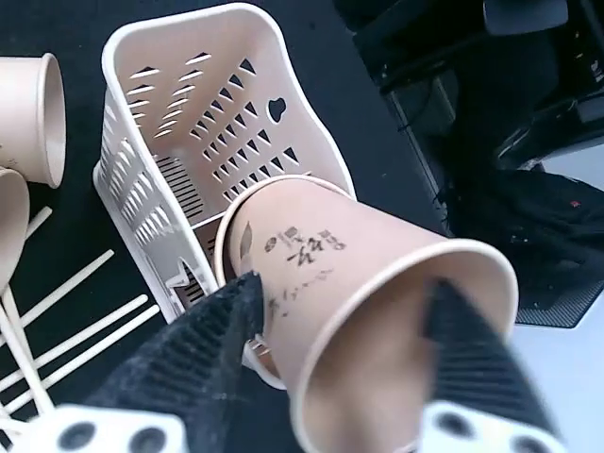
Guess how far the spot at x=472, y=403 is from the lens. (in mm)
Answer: 81mm
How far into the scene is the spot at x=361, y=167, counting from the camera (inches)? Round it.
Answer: 15in
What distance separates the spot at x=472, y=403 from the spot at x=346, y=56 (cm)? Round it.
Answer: 36cm
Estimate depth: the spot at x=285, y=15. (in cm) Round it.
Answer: 37cm
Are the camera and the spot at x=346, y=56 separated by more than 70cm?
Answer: nope
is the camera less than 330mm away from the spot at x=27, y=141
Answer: yep
